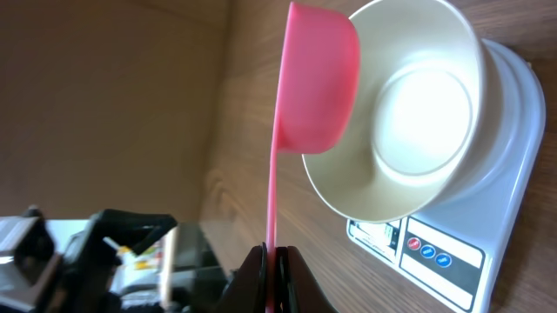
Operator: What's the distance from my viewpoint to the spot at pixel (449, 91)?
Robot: 21.6 cm
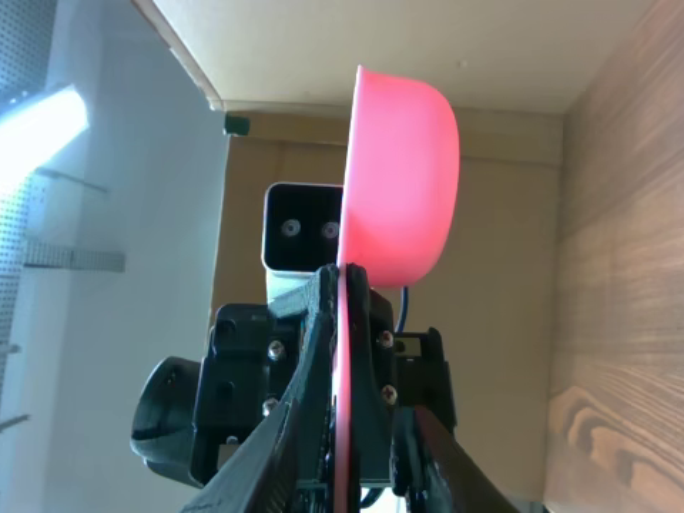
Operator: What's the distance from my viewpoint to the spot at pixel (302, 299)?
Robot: 14.3 cm
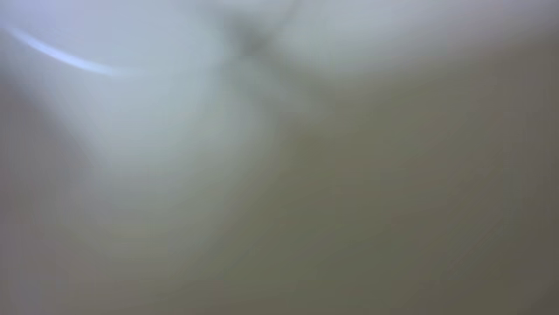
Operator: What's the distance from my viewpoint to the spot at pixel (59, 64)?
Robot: 5.0 cm
